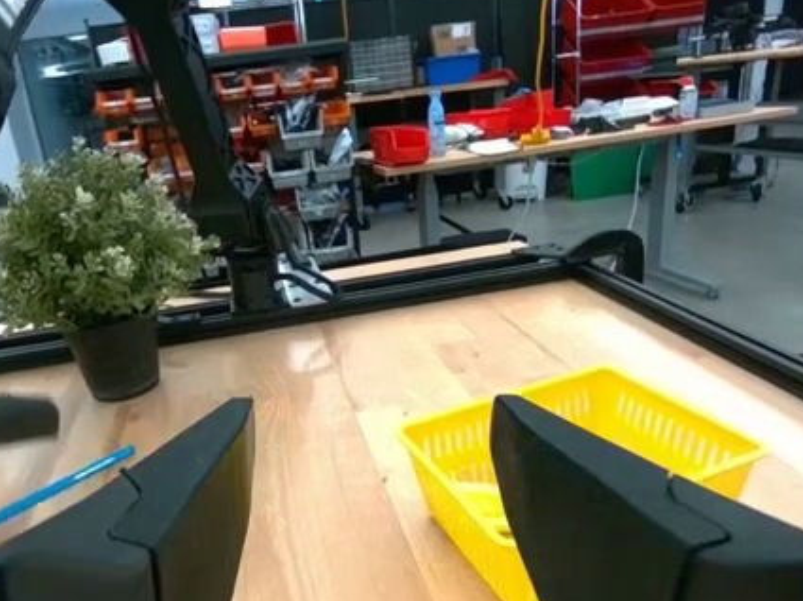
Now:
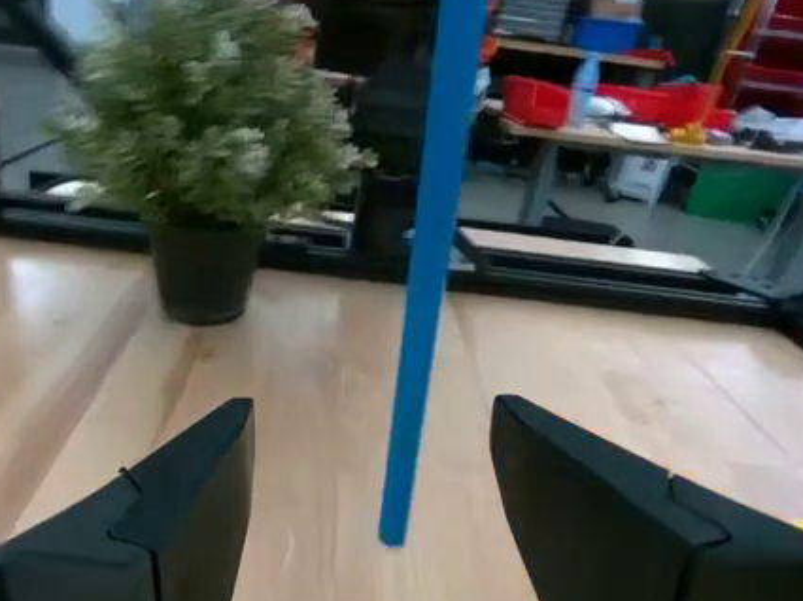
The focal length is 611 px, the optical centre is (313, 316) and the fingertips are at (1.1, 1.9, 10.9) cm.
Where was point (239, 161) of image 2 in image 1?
[112, 271]
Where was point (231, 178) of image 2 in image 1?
[111, 283]
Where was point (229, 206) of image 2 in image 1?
[116, 303]
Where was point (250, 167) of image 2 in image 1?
[121, 272]
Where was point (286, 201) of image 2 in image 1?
[158, 288]
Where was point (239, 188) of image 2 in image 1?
[119, 288]
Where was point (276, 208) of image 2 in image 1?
[153, 295]
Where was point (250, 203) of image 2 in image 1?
[129, 297]
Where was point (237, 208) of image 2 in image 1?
[122, 303]
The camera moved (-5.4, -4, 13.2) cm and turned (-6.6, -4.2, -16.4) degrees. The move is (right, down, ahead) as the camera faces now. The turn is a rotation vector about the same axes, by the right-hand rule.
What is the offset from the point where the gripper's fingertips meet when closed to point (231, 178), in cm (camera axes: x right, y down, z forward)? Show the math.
Same point in image 1: (111, 283)
Lens distortion: small
Without the rotation = (111, 283) rotated by (6.6, 4.2, 16.4) degrees = (183, 164)
Parallax in x = 183 - 231 = -48 px
Pixels from centre = 183 - 313 = -130 px
Depth = (focal length * move right - pixels from centre * move ahead) / parallax = (611 * (-5.4) - (-130) * 13.2) / (-48) = (-3299.4 - (-1716)) / (-48) = -1583.4 / (-48) = 33.0 cm
Right of the camera = (x - centre x) * depth / focal length = (231 - 313) * 33.0 / 611 = -4.4 cm
Down from the camera = (y - centre y) * depth / focal length = (178 - 316) * 33.0 / 611 = -7.5 cm
From the fingertips = (right, down, depth) - fingertips = (-4.4, -7.5, 33.0) - (1.1, 1.9, 10.9) = (-5.5, -9.4, 22.1) cm
Is that point where the fingertips would close? no
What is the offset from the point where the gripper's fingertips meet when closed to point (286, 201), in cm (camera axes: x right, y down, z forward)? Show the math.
Same point in image 1: (158, 288)
Lens distortion: small
Without the rotation = (158, 288) rotated by (6.6, 4.2, 16.4) degrees = (226, 182)
Parallax in x = 226 - 286 = -60 px
Pixels from centre = 226 - 313 = -87 px
Depth = (focal length * move right - pixels from centre * move ahead) / parallax = (611 * (-5.4) - (-87) * 13.2) / (-60) = (-3299.4 - (-1148.4)) / (-60) = -2151 / (-60) = 35.9 cm
Right of the camera = (x - centre x) * depth / focal length = (286 - 313) * 35.9 / 611 = -1.6 cm
Down from the camera = (y - centre y) * depth / focal length = (201 - 316) * 35.9 / 611 = -6.8 cm
From the fingertips = (right, down, depth) - fingertips = (-1.6, -6.8, 35.9) - (1.1, 1.9, 10.9) = (-2.7, -8.7, 25.0) cm
Is that point where the fingertips would close? no
